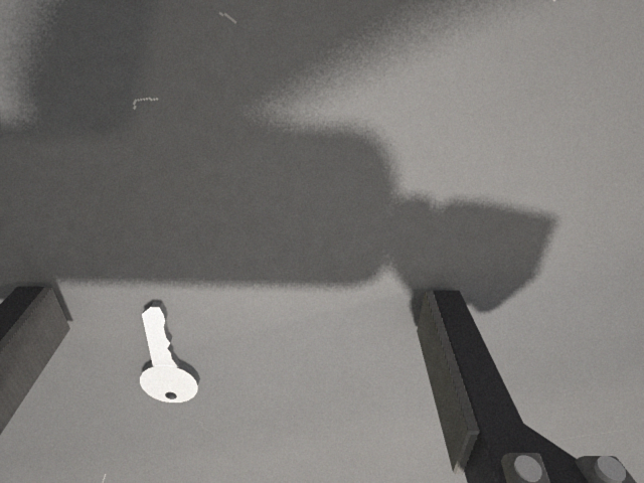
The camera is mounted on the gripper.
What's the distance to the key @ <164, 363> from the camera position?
0.136 m.

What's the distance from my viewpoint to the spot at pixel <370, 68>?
The depth is 0.089 m.

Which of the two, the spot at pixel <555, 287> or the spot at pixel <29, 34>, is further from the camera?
The spot at pixel <555, 287>, it's more distant.

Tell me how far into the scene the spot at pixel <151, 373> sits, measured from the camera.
It's about 0.138 m away.

